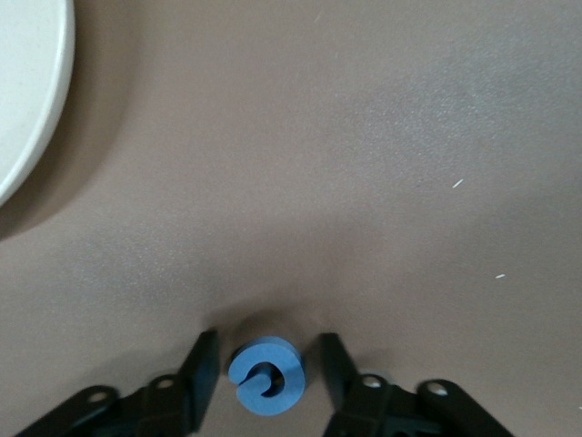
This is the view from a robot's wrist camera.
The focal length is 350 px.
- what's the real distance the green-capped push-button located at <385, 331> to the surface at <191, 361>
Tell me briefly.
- I can't find the green-capped push-button in this picture.
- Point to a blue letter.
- <266, 379>
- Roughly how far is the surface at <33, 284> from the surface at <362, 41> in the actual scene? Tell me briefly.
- It's about 17.9 cm.
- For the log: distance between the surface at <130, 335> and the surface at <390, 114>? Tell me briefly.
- Looks like 14.9 cm.
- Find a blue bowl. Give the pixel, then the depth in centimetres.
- I can't answer that: there isn't a blue bowl in the photo.
